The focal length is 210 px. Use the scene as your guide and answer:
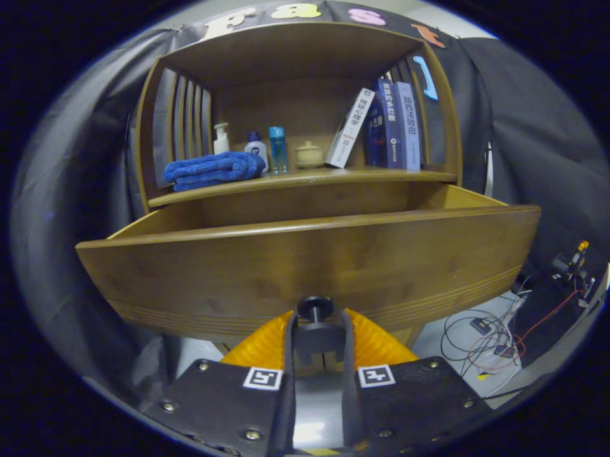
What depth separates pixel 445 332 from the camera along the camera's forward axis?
61.2cm

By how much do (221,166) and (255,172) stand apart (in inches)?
2.47

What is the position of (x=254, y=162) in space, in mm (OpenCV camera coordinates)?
(-87, -129, 333)

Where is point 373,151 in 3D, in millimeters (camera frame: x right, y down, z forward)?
(172, -231, 484)

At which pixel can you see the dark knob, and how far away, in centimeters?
(315, 308), 14.0 centimeters

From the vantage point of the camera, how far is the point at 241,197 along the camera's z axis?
1.357 feet

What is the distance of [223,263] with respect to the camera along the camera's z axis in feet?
0.448

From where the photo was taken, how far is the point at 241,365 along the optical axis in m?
0.071

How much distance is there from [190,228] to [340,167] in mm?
351

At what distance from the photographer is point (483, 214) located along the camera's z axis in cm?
12.6

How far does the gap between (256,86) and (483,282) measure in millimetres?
752

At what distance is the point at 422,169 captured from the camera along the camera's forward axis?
1.238ft

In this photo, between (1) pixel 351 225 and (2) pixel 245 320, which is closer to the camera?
(1) pixel 351 225

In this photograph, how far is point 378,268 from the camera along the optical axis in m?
0.139

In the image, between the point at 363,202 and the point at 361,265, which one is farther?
the point at 363,202

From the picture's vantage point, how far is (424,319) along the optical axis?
0.531 feet

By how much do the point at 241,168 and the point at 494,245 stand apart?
36.5 centimetres

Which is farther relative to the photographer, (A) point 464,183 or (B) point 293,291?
(A) point 464,183
